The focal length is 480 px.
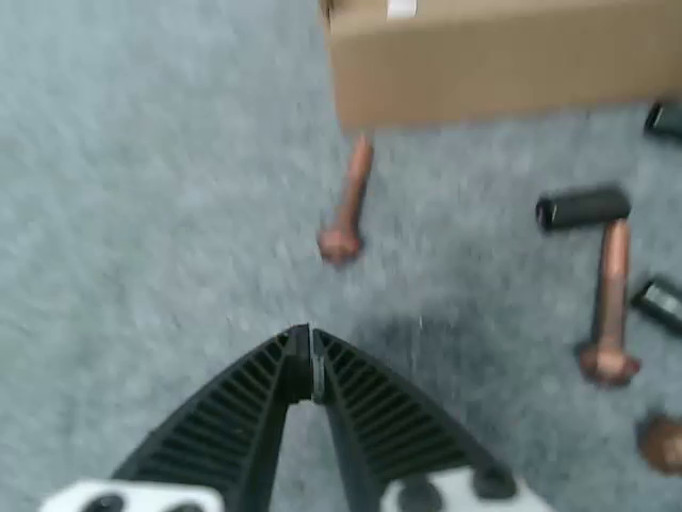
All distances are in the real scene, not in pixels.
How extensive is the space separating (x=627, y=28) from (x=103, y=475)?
0.293 m

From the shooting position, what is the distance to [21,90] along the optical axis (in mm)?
307

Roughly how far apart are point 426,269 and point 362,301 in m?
0.033

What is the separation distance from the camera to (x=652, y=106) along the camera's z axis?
25.6 cm

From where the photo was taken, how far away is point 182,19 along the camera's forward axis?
331mm

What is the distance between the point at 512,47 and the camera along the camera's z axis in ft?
0.720

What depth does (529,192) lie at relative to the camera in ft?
0.766

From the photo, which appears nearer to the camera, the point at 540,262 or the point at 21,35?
the point at 540,262

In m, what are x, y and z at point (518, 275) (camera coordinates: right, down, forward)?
(0.079, 0.009, 0.212)

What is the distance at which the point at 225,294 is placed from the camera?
0.219 metres

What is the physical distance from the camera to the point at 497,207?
230mm

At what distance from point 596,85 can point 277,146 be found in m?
0.170

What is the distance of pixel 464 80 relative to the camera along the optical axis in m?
0.232

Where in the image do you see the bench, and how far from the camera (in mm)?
(449, 333), 201 mm

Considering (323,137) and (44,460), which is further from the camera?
(323,137)

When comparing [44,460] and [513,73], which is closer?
[44,460]

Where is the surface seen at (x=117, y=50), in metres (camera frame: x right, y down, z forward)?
(-0.147, -0.136, 0.319)

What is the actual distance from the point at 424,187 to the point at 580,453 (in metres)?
0.132
